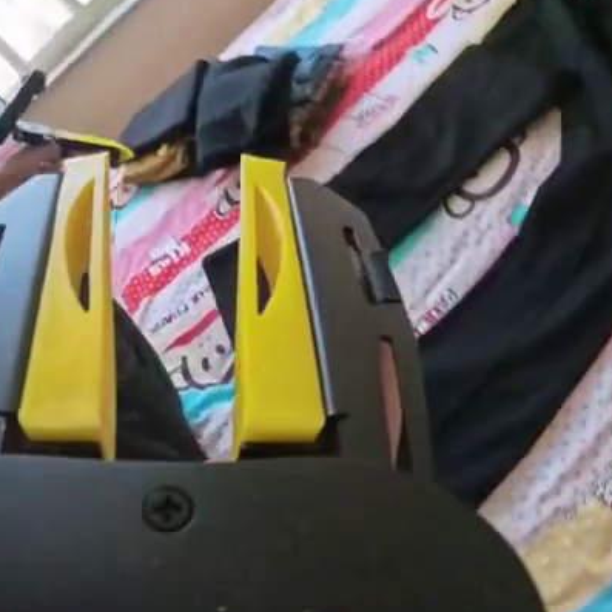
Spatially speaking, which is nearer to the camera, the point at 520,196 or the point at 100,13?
the point at 520,196

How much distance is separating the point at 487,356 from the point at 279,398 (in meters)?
0.48

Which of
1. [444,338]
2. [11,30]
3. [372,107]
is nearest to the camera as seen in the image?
[444,338]

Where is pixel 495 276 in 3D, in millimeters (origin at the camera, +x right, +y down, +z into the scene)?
(243, -25, 546)

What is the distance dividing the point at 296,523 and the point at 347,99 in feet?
2.80

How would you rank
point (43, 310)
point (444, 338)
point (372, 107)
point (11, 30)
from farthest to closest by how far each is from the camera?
point (11, 30) → point (372, 107) → point (444, 338) → point (43, 310)

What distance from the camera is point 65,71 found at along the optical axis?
1.14 metres

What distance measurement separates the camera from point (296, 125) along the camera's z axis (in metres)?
0.76

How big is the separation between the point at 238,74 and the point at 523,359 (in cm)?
72.4

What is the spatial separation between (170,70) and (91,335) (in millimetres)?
1573

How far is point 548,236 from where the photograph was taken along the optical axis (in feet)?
1.71

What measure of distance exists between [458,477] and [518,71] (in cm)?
57.7

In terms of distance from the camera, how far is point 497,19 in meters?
0.68

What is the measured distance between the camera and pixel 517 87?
0.60m

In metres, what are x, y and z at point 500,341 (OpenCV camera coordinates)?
(0.227, 0.050, 0.503)

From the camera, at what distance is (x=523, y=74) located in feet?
1.97

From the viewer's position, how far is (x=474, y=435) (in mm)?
477

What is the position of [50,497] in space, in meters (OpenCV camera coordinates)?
(-0.030, 0.027, 0.047)

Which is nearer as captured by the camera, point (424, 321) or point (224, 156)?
point (424, 321)

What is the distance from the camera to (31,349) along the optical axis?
64 mm

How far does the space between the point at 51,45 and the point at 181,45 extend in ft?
1.68

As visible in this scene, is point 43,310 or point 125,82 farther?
point 125,82

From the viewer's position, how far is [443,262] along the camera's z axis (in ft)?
1.96
